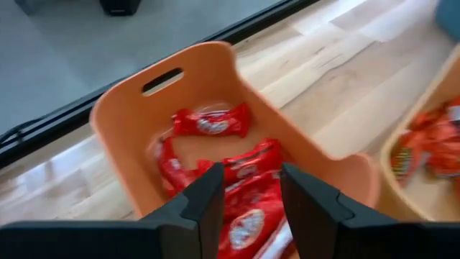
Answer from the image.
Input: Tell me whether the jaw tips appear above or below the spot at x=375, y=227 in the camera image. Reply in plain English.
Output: The jaw tips appear above the spot at x=375, y=227 in the camera image.
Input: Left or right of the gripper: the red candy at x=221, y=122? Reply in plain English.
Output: That's left.
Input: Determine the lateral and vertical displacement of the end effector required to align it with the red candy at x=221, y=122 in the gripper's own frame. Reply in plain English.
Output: You'd move 0.9 inches left and 0.8 inches down.
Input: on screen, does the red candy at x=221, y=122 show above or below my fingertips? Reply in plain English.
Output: The red candy at x=221, y=122 appears above the fingertips in the photo.
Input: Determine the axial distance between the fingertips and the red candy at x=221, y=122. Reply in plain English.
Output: Looks like 5.5 inches.
